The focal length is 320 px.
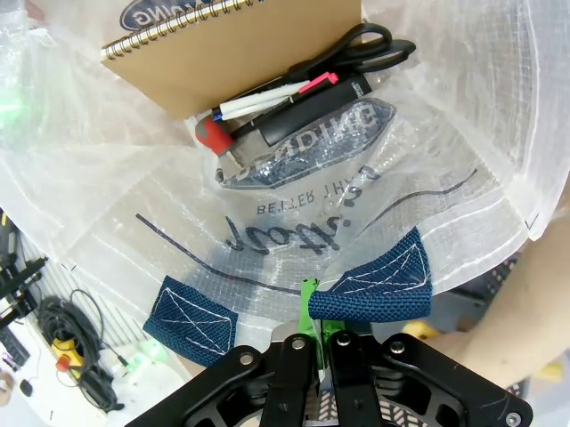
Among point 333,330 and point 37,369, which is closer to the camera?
point 333,330

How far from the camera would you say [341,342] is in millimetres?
98

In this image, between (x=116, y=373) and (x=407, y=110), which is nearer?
(x=407, y=110)

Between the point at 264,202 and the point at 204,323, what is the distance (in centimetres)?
9.6

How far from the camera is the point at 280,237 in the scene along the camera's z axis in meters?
0.195

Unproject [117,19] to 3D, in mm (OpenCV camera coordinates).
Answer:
(-141, -168, 207)

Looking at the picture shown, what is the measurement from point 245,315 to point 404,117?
0.499ft

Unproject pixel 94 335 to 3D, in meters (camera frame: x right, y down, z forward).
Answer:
(-0.494, 0.300, 0.697)

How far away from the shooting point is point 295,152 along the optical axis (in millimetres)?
210

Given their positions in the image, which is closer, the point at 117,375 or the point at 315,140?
the point at 315,140

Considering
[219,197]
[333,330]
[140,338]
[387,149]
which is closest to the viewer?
[333,330]

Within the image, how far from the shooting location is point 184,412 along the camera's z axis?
0.234ft

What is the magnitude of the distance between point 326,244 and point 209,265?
0.067 meters

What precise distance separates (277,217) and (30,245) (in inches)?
31.52

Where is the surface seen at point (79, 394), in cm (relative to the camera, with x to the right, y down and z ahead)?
(-64.0, 54.4, 75.2)

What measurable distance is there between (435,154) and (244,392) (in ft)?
0.501

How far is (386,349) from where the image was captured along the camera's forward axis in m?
0.091

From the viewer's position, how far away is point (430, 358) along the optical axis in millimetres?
83

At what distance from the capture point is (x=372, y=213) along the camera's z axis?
165 mm

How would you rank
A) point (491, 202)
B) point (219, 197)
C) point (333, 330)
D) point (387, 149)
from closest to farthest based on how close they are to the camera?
1. point (333, 330)
2. point (491, 202)
3. point (387, 149)
4. point (219, 197)

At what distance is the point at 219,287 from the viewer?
16.4 cm

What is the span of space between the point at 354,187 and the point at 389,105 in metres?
0.065

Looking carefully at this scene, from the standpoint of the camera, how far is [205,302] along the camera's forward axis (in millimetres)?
153
